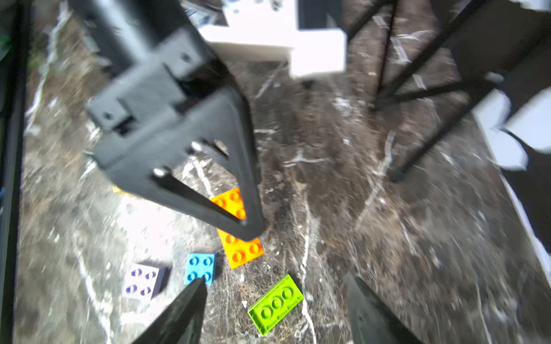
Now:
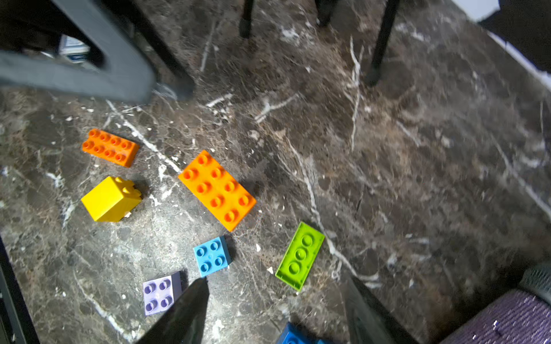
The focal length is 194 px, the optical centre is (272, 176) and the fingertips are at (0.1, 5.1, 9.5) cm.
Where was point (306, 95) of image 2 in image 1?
[335, 163]
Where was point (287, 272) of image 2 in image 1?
[259, 314]
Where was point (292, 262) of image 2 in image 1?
[266, 307]
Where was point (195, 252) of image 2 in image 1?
[188, 259]
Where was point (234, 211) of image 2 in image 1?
[242, 253]
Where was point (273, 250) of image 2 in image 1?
[253, 287]
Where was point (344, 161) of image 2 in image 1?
[344, 237]
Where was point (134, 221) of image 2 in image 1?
[145, 203]
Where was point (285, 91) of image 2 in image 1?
[319, 151]
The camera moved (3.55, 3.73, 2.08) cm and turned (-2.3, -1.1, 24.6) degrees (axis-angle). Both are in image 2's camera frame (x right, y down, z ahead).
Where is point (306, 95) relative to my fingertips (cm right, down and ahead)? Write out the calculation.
Same point in image 1: (335, 163)
Lens distortion: small, but non-square pixels can throw off triangulation
Depth ≈ 27.6 cm
Right of the camera ≈ 4.8 cm
Down from the camera ≈ -10.8 cm
From the fingertips = (right, down, depth) − fingertips = (4.8, -10.8, 27.6) − (0.1, 5.1, 9.5) = (4.7, -15.9, 18.1) cm
Is that point where the fingertips would close? no
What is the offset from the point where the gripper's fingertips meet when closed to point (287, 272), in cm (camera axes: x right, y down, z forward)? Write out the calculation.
Same point in image 1: (259, 314)
Lens distortion: small, but non-square pixels can throw off triangulation
Depth ≈ 22.3 cm
Right of the camera ≈ 1.8 cm
Down from the camera ≈ 10.3 cm
From the fingertips = (right, down, depth) − fingertips = (1.8, 10.3, 22.3) − (0.1, 5.1, 9.5) = (1.7, 5.2, 12.8) cm
Is that point where the fingertips would close? no
